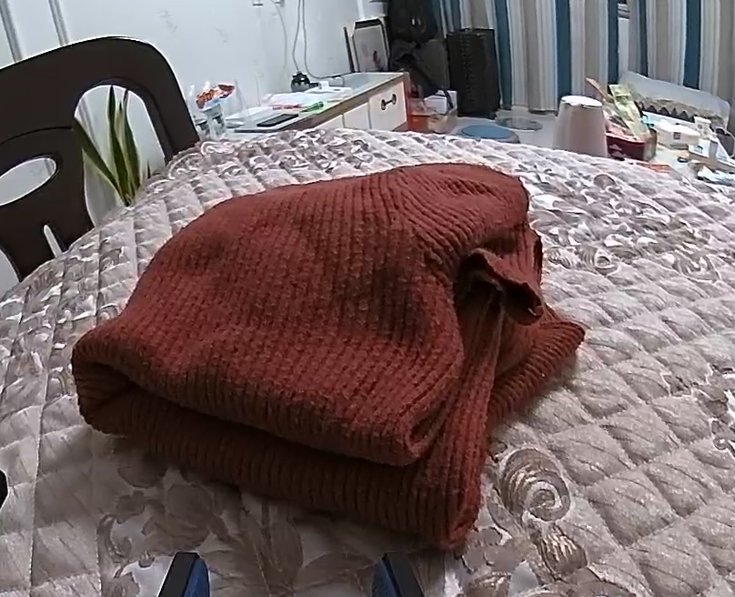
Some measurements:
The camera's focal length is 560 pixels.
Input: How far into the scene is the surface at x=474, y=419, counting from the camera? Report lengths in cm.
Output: 16.5 cm
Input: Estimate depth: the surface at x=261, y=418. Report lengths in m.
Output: 0.164 m
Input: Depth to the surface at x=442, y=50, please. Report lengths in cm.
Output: 332.0 cm
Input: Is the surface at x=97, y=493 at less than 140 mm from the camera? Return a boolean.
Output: false
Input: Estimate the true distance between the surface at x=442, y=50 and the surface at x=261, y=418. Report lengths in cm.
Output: 359.5 cm
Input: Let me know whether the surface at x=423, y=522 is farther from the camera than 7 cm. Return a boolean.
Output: true
